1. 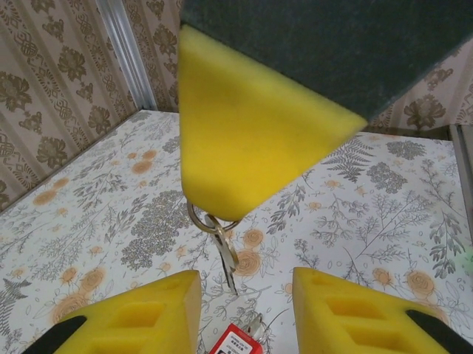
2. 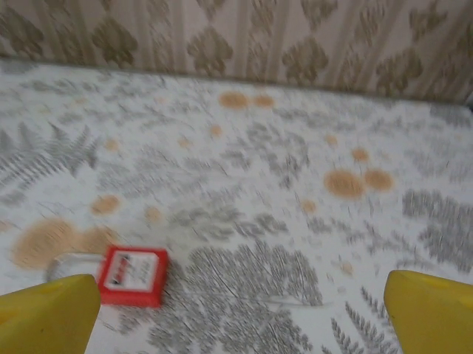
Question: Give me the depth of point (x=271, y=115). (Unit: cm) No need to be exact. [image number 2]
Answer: Approx. 37 centimeters.

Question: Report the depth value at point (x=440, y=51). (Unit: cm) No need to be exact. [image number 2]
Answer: Approx. 40 centimeters.

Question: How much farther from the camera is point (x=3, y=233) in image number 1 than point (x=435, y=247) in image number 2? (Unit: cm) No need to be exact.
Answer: 21 centimeters.

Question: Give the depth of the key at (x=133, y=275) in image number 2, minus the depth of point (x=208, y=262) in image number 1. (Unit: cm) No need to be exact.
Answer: -17 centimeters.

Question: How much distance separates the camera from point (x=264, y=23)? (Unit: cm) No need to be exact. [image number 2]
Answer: Approx. 39 centimeters.

